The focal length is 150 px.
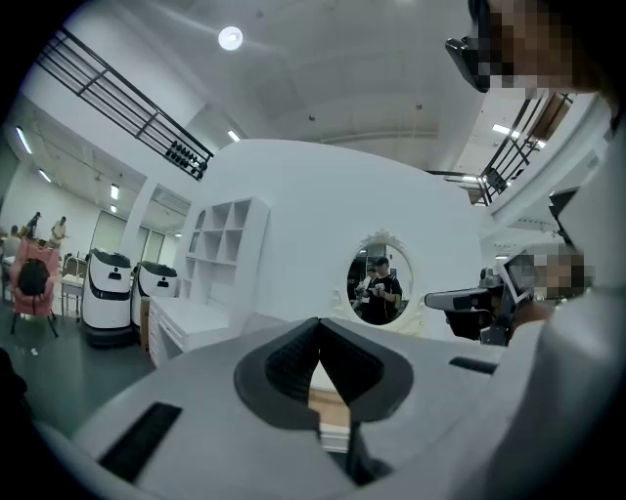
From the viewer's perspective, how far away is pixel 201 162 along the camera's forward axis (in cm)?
254.0

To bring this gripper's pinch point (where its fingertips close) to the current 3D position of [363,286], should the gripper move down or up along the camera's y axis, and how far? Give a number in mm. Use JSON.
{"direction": "down", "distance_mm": 231}

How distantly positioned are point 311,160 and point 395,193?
987 mm

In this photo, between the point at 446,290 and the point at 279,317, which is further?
the point at 279,317

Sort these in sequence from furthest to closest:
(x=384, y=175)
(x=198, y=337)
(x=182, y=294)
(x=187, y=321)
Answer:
1. (x=182, y=294)
2. (x=384, y=175)
3. (x=187, y=321)
4. (x=198, y=337)

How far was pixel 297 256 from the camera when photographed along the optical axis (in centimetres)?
123.1

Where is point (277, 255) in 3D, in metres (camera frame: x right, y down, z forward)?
(-0.336, 0.078, 1.302)

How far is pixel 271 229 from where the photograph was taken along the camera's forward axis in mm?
1410

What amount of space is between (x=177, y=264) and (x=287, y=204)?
6.836 ft

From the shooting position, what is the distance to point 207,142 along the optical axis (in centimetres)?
318.7

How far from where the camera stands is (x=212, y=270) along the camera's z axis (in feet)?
5.021

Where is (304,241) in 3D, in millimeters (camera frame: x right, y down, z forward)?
(-84, -44, 1251)

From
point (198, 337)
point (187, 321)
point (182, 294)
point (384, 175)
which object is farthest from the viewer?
point (182, 294)

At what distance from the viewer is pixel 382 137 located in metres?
4.234

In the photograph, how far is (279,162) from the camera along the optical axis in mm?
1702

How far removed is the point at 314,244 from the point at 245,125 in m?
4.719

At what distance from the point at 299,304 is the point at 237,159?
8.150 feet

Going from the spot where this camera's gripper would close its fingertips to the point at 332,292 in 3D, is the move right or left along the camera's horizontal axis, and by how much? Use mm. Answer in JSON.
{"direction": "right", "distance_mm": 121}

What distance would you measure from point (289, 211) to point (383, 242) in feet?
2.971

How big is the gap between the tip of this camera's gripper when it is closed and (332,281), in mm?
996

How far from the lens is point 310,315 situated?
41.30 inches

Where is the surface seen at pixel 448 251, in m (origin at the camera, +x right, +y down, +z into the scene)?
(0.981, 0.035, 0.863)

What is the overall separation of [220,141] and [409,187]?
17.095ft

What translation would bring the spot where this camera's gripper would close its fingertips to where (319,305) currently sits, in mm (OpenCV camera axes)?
(28, 384, 945)

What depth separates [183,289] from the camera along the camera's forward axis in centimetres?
135.3

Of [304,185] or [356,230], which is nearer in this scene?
[356,230]

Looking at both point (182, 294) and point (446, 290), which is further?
point (182, 294)
